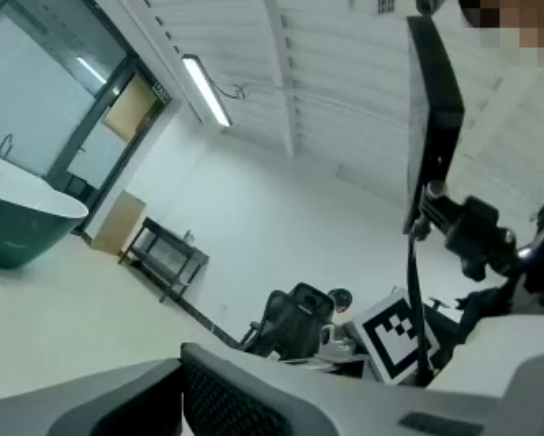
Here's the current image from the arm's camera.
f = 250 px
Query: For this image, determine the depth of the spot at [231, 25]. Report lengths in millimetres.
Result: 2036 millimetres
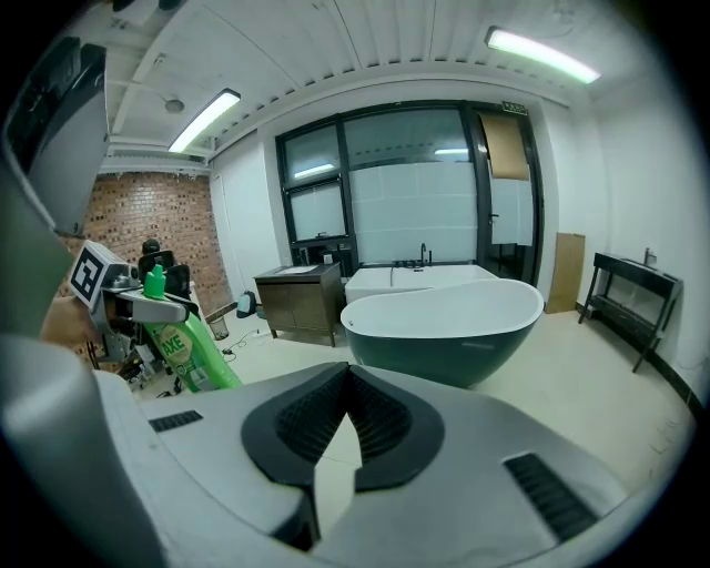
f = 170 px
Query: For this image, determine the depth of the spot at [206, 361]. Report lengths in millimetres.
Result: 175 millimetres
